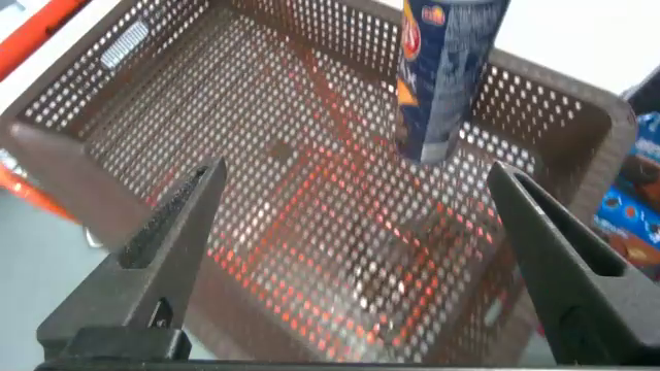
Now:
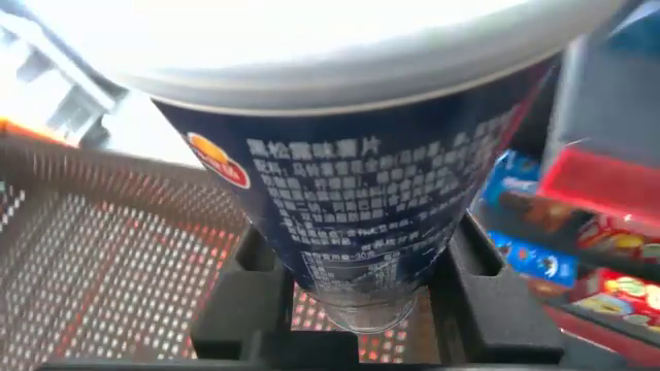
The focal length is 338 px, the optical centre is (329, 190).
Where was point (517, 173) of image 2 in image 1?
[654, 137]
